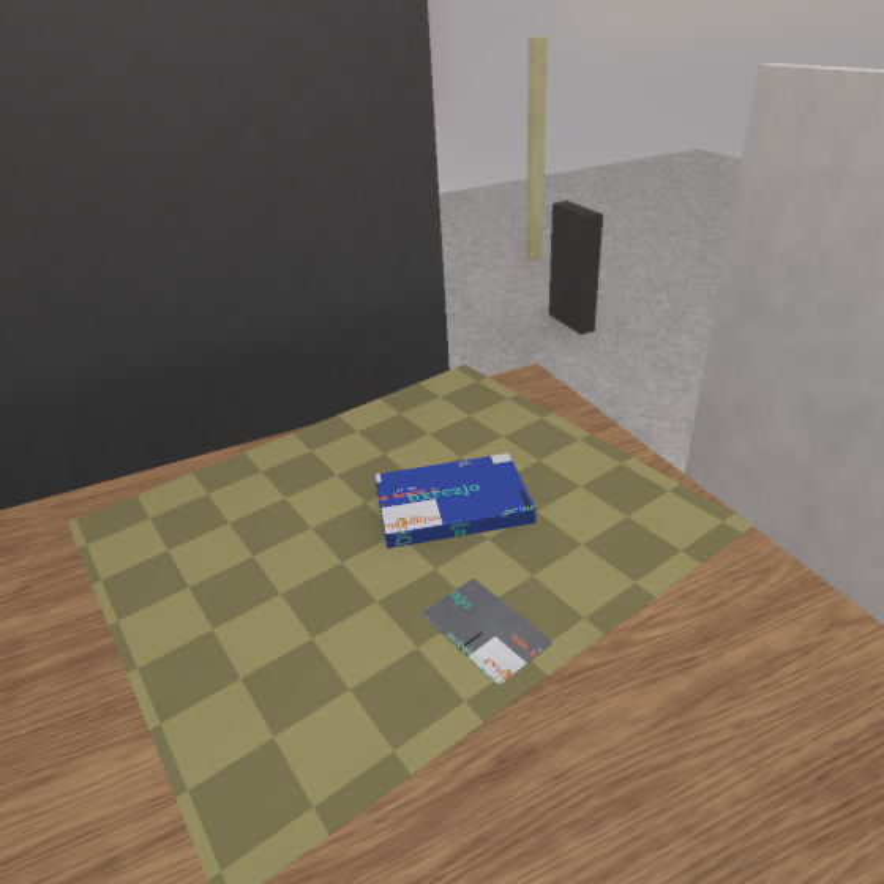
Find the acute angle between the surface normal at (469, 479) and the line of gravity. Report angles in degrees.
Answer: 0
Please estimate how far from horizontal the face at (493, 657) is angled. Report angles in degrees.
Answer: 0
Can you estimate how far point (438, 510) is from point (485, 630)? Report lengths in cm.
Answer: 12.6
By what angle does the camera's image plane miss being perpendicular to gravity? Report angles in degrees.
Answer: 56
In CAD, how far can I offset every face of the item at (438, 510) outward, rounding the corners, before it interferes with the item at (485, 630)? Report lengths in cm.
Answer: 5.2
